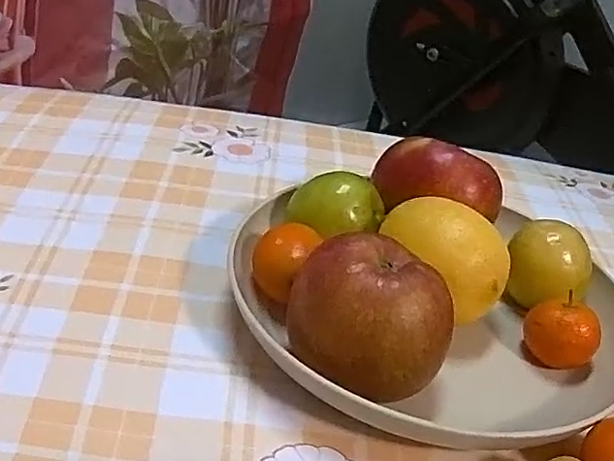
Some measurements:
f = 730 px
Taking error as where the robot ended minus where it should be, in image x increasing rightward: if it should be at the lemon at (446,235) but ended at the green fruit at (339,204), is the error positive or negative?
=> negative
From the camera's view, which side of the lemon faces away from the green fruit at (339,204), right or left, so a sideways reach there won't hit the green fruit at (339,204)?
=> right
